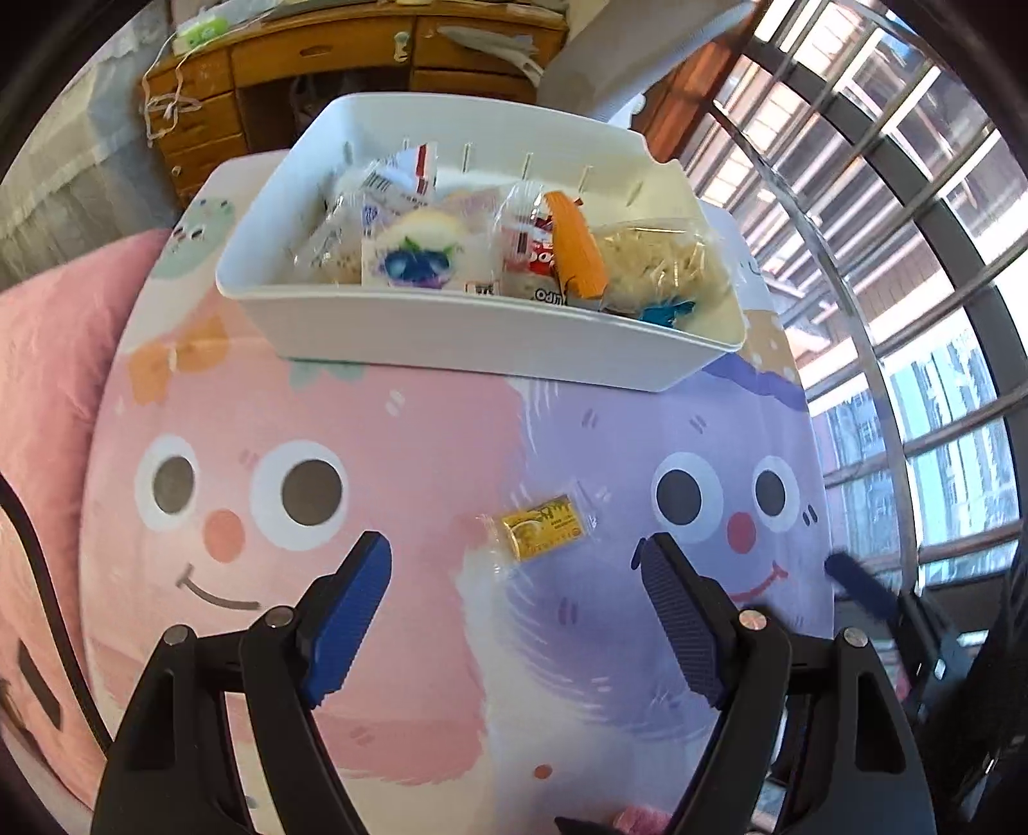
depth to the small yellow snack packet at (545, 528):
22.1 cm.
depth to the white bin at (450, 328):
20.4 cm.
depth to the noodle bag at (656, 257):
22.4 cm.
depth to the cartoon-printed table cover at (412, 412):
24.8 cm.
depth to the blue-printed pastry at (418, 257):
17.6 cm.
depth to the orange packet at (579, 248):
16.5 cm.
